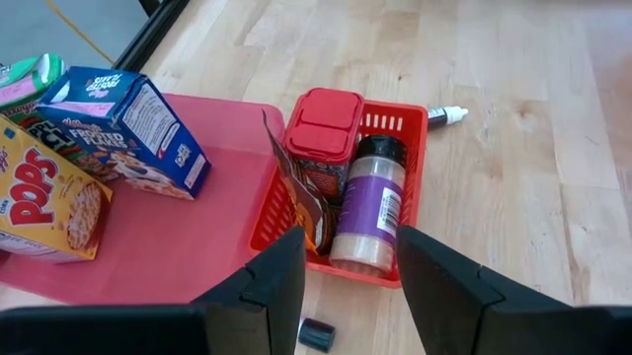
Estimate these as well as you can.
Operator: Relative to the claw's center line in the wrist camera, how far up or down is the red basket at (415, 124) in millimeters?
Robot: up 7
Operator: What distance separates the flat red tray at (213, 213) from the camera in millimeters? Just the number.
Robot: 305
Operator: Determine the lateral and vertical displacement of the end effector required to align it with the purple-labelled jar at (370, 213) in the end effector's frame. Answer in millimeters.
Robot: right 28, down 48
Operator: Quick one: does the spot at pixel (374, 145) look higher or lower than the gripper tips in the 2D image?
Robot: higher
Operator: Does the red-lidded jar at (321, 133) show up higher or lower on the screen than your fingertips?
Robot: higher
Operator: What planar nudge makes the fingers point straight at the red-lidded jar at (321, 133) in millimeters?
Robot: left 8, up 8
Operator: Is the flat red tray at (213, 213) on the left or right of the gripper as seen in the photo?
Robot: left
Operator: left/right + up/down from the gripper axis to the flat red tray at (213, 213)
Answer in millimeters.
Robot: left 111, down 78
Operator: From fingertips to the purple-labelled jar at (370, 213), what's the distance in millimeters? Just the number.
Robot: 130
